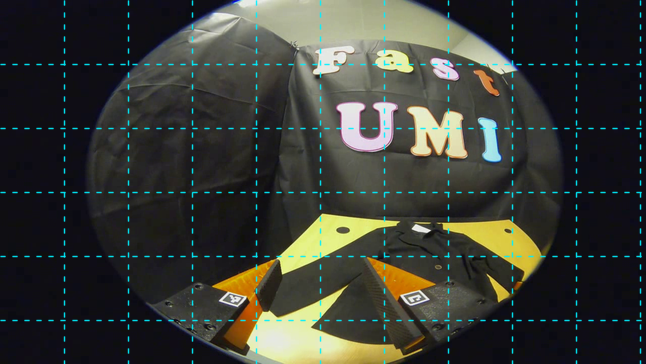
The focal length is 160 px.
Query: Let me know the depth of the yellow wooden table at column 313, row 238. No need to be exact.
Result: 0.50 m
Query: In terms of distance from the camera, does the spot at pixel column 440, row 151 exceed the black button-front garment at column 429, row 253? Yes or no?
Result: yes
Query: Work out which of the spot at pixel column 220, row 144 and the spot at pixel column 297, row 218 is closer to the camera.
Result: the spot at pixel column 220, row 144
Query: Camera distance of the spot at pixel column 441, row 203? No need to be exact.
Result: 0.65 m
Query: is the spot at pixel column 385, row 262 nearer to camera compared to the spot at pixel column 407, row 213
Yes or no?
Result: yes
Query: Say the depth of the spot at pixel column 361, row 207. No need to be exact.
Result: 0.79 m
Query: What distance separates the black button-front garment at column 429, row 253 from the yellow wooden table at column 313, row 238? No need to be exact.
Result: 0.37 m
